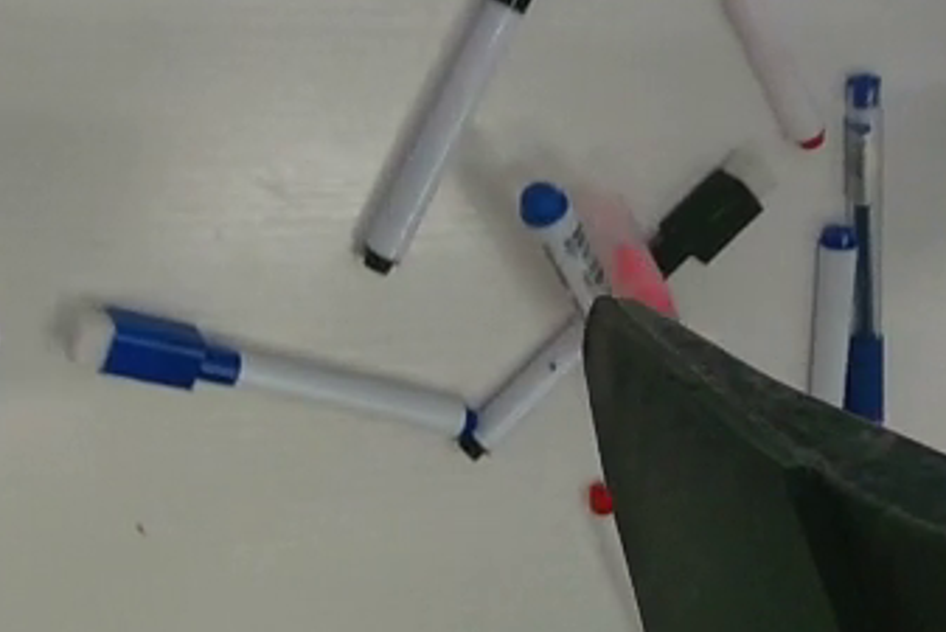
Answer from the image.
Looking at the image, how far left or right of the fingertips is the blue pen cap at pixel (155, 349), in centimeters? Roughly is fine. Roughly 3 centimeters left.
tcp to the blue pen cap at pixel (155, 349) along the approach axis, how far
Use centimeters. Roughly is fine. Around 5 centimeters to go.
